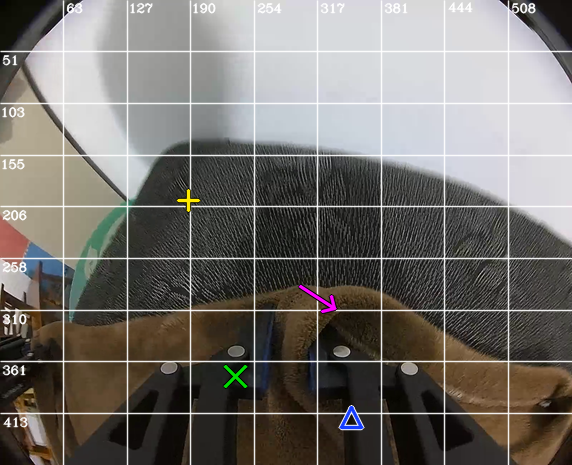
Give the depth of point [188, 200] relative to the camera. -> 23.9 cm
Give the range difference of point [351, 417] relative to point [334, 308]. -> -4.3 cm
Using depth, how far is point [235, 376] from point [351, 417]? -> 4.1 cm
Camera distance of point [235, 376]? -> 6.6 cm
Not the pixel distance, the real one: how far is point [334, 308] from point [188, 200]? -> 21.8 cm
